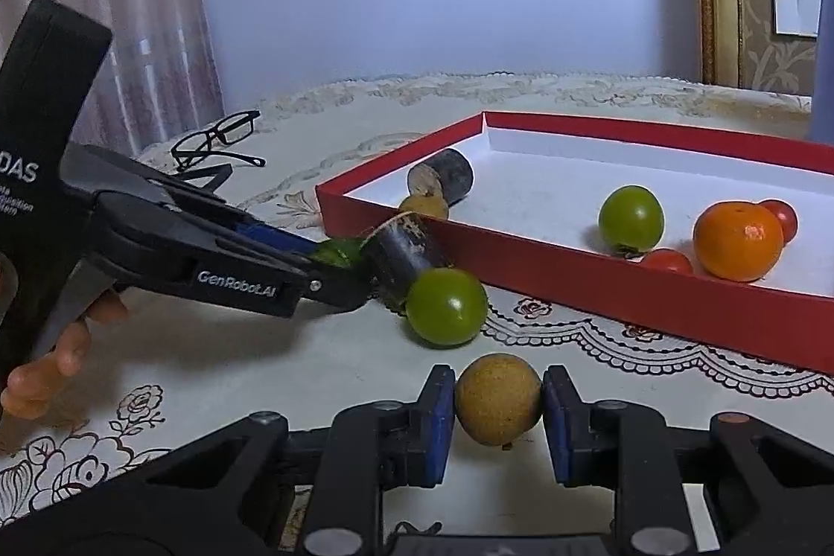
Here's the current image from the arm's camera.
From the camera's point of view, which is nearer: the small brown fruit at (497,393) or the green fruit at (448,302)?

The small brown fruit, by the look of it.

the green fruit at (448,302) how wide

Probably around 35 millimetres.

